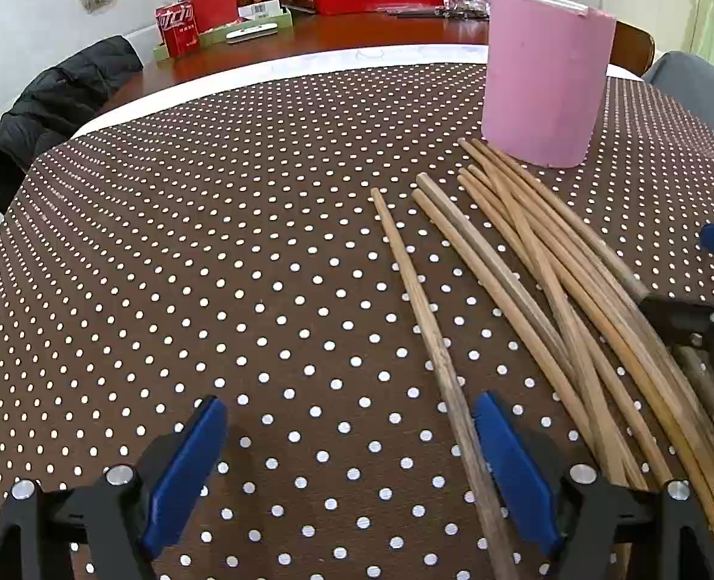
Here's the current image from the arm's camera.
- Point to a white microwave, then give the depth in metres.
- I can't spot any white microwave.
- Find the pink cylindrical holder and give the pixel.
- (545, 76)
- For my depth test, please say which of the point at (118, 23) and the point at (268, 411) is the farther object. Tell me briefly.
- I think the point at (118, 23).
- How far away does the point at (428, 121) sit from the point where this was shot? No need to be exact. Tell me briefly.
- Its depth is about 0.25 meters.
